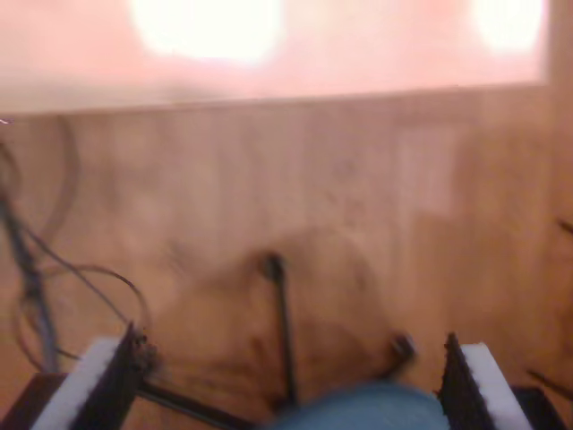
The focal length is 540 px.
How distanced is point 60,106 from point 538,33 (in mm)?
250

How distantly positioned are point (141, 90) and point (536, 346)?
1.179 ft

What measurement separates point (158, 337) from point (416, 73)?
0.26m

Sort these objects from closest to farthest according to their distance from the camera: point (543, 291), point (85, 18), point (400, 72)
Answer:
point (85, 18)
point (400, 72)
point (543, 291)

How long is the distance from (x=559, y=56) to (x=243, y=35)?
226 millimetres

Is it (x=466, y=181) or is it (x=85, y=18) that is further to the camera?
(x=466, y=181)

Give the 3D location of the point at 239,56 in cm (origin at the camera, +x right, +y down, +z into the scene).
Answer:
(-2.7, -7.8, 27.3)

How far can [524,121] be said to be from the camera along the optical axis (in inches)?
14.87

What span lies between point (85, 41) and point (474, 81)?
7.89 inches

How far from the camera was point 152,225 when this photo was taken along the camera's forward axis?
0.41 meters

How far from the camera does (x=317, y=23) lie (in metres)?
0.28

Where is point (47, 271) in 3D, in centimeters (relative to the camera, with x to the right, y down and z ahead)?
(-18.0, 4.3, 40.3)

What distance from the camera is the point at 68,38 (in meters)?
0.26

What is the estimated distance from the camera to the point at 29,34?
0.834 feet

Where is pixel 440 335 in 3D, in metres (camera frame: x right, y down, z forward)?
(0.117, 0.097, 0.434)

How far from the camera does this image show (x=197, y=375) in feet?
1.36

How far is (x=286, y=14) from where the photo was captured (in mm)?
271

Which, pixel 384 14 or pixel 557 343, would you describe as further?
pixel 557 343

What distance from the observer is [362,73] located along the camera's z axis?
0.944 feet

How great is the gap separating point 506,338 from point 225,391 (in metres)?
0.22

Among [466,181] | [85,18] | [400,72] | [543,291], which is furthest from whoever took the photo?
[543,291]

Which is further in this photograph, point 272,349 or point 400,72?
point 272,349

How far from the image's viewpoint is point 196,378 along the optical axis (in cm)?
41.5
